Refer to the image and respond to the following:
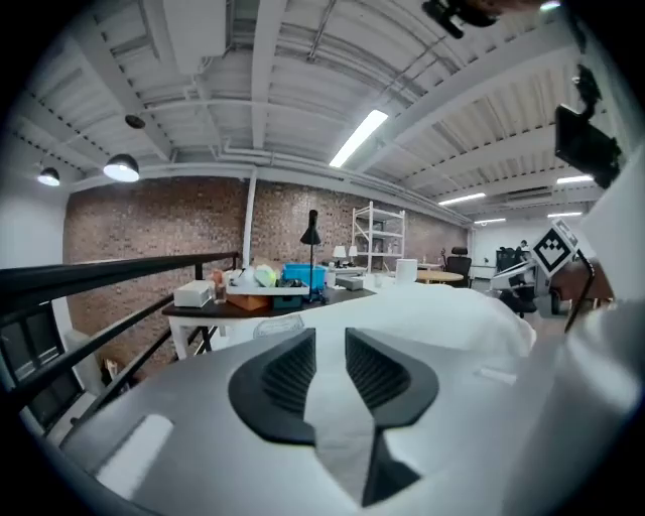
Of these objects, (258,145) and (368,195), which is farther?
(368,195)

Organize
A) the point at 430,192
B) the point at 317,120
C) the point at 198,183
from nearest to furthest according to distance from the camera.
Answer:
the point at 317,120
the point at 198,183
the point at 430,192

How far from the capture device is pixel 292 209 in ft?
9.480

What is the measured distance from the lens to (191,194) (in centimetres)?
220.5

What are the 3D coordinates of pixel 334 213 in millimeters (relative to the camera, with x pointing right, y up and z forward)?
(152, 886, 3199)

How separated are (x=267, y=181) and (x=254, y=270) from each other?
2.631m

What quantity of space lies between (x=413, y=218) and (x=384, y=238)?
4.362ft

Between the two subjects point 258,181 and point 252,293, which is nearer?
point 252,293

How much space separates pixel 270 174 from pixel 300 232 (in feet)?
4.251

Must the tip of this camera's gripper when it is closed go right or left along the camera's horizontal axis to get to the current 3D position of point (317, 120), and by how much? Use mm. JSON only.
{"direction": "left", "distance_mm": 143}

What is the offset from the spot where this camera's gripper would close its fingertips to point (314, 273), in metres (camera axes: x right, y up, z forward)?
(-0.094, -0.085, 0.976)

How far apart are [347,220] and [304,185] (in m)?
1.163

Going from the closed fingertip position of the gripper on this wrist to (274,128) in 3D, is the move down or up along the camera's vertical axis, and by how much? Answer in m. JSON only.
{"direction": "up", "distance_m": 2.093}

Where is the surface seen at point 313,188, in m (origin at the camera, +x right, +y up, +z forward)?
(-0.272, 1.369, 3.035)

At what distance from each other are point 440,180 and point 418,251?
2052 millimetres

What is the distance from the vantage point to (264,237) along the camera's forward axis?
2711 mm

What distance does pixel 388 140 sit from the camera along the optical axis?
5.763 feet

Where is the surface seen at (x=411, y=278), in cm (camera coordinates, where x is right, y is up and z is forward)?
(62.6, -18.0, 103.9)

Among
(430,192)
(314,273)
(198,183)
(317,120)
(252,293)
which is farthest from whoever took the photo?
(430,192)

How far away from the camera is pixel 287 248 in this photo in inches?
112.73

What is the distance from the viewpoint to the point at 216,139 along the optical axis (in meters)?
1.766

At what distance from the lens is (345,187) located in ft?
10.689

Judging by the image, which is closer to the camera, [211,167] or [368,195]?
[211,167]

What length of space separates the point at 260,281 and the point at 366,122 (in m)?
1.773

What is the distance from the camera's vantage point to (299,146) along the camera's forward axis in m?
2.486

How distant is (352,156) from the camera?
2694mm

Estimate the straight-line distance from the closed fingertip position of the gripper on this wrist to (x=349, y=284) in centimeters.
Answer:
102.0
